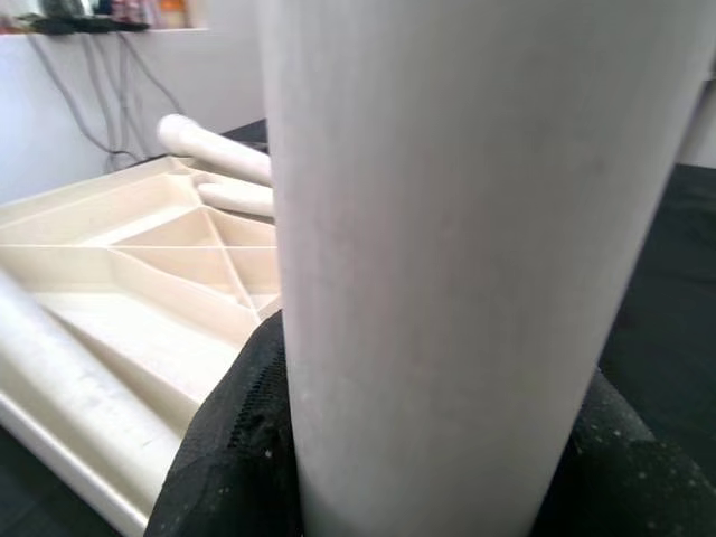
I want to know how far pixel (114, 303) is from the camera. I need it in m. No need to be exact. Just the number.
0.26
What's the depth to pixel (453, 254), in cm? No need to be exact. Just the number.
5
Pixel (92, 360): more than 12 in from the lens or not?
Nope
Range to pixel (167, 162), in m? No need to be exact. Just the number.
0.39
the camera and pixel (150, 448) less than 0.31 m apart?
Yep
